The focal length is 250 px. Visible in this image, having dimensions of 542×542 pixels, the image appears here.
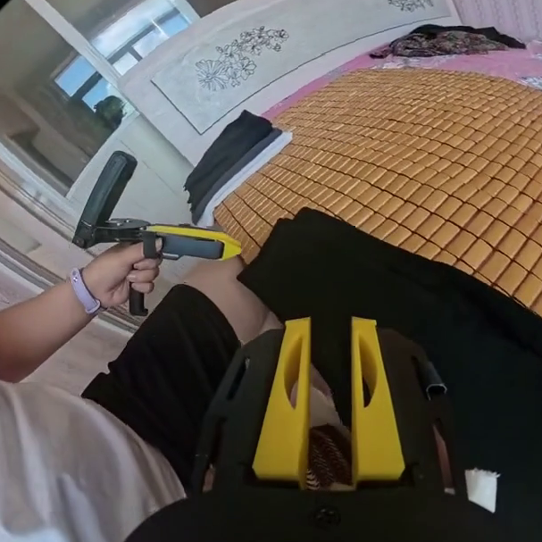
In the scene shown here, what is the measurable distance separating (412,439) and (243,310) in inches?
17.60

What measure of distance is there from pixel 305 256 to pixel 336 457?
0.523 meters

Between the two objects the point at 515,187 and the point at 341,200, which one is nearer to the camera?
the point at 515,187

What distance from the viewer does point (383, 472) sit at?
4.4cm

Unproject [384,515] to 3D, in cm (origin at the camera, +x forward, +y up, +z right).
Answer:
(3.1, -5.0, 2.1)

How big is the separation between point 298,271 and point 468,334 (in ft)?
0.812

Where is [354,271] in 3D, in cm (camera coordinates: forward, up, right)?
(31.4, 0.2, 10.7)

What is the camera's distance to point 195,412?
31.0 centimetres

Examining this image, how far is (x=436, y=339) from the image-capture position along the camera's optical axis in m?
0.209

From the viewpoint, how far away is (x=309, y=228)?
0.414 meters

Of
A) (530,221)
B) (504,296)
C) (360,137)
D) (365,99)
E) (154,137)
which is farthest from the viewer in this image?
(154,137)

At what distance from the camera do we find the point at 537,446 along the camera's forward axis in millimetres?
96

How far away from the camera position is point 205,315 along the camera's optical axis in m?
0.429

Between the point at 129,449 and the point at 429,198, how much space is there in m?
0.522

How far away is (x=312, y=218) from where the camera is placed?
1.402ft

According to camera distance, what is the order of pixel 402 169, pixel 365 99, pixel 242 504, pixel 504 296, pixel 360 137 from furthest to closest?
pixel 365 99 > pixel 360 137 > pixel 402 169 > pixel 504 296 > pixel 242 504

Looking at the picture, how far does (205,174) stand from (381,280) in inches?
30.11

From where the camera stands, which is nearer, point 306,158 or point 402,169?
point 402,169

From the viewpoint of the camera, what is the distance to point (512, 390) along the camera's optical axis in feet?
0.453

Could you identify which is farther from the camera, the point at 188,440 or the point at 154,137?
the point at 154,137

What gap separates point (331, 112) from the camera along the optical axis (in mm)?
791

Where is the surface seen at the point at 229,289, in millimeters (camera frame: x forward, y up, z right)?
(491, -35, -80)

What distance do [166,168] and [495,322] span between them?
1457 millimetres
